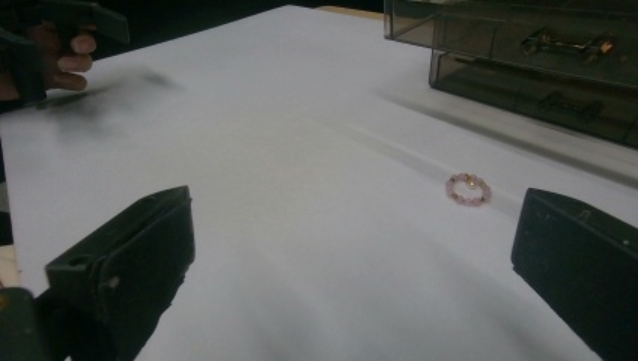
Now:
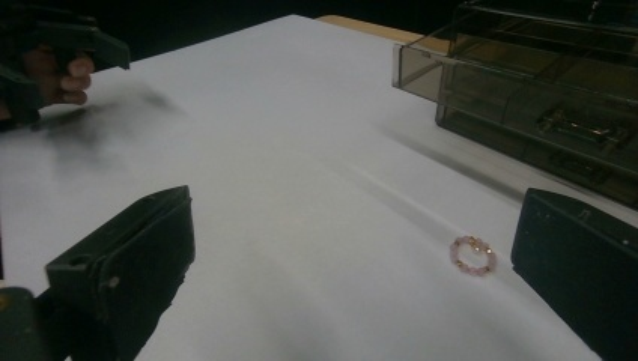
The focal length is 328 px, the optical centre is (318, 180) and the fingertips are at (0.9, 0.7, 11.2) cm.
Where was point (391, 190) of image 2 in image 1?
[388, 141]
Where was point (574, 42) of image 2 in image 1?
out of view
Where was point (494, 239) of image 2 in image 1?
[488, 175]
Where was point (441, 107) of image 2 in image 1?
[434, 60]
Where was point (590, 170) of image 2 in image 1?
[579, 111]
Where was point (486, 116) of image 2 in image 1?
[476, 52]
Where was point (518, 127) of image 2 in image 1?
[506, 58]
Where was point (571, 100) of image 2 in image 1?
[555, 22]
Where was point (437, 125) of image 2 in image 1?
[431, 88]
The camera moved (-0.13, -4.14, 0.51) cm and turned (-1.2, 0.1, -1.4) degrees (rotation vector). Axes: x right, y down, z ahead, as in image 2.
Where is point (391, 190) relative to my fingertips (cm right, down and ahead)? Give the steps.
Match in image 1: (388, 141)
Lens distortion: small
Corrected for the turn = (388, 141) rotated by (1.2, -0.1, 1.4) degrees = (389, 136)
Shift in y = 136 − 190 = -54 px
Pixels from centre = 136 − 180 = -44 px
Depth = (focal length × move down − pixels from centre × move ahead) / shift = (328 × (-4.14) − (-44) × 0.51) / (-54) = (-1357.92 − (-22.44)) / (-54) = -1335.48 / (-54) = 24.7 cm
Right of the camera = (x − centre x) × depth / focal length = (391 − 318) × 24.7 / 328 = 5.5 cm
Down from the camera = (y − centre y) × depth / focal length = (190 − 180) × 24.7 / 328 = 0.8 cm
From the fingertips = (right, down, depth) − fingertips = (5.5, 0.8, 24.7) − (0.9, 0.7, 11.2) = (4.6, 0.1, 13.5) cm
Between the fingers? no
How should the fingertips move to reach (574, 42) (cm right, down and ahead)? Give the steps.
Match in image 1: out of view, so can't triangulate
Estimated depth ≈ 20.7 cm
Right of the camera ≈ 16.3 cm
Down from the camera ≈ -8.8 cm
From the fingertips = (right, down, depth) − fingertips = (16.3, -8.8, 20.7) − (0.9, 0.7, 11.2) = (15.4, -9.5, 9.5) cm
Between the fingers? no
